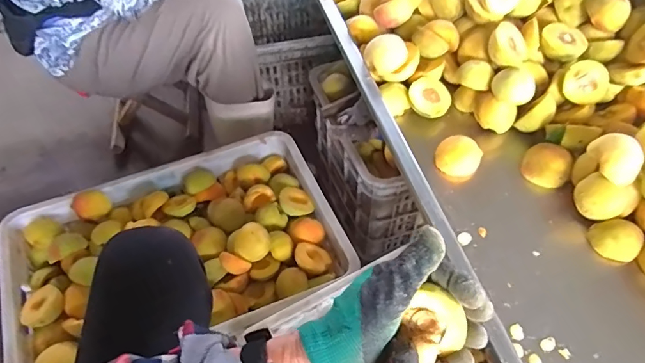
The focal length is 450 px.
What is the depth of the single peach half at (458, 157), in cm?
63.2
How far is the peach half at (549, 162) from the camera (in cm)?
61.8
